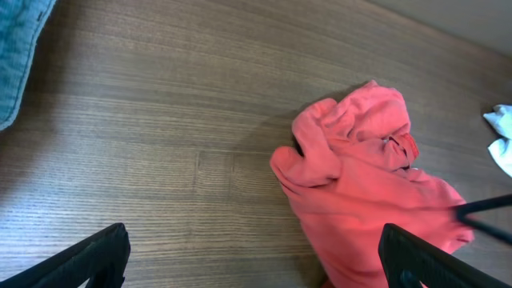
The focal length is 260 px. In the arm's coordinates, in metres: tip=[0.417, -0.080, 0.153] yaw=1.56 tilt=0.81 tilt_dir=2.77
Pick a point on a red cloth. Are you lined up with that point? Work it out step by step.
Red cloth: pixel (354, 188)
Spot straight below the gripper: (192, 225)
Error right in the image ≈ 0.140 m
Error up in the image ≈ 0.037 m
Image right, in the arm's axes = (cos(yaw), sin(yaw)) = (cos(1.56), sin(1.56)) = (0.011, 1.000)
Image up, in the arm's axes = (-sin(yaw), cos(yaw)) = (-1.000, 0.011)
Move = error right × image right + error up × image up = 0.140 × (0.011, 1.000) + 0.037 × (-1.000, 0.011) = (-0.035, 0.140) m
Target = tip + move = (0.417, -0.080) + (-0.035, 0.140) = (0.382, 0.060) m
Distance to move = √((-0.035)² + 0.140²) = 0.144 m
Lined up (within 0.02 m)? 0.144 ≥ 0.02, so no
